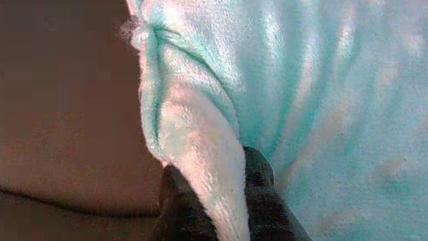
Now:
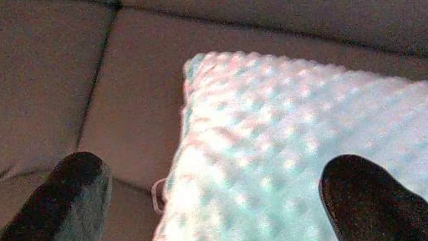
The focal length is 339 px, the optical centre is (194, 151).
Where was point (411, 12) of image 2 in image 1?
out of view
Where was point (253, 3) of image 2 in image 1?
out of view
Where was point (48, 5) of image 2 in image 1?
out of view
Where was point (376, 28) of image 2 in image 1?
out of view
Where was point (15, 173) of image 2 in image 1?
out of view
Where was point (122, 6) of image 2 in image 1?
out of view
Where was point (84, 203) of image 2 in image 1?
on the gripper
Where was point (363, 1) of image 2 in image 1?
out of view
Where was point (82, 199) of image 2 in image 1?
on the gripper
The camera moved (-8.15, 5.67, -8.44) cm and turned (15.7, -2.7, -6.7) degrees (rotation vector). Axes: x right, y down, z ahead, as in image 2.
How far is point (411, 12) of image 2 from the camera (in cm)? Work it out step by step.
Same point in image 1: out of view, so can't triangulate
Depth by eye ≈ 45.6 cm
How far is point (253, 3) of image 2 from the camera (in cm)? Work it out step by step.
Same point in image 1: out of view, so can't triangulate
Depth by eye ≈ 44.1 cm
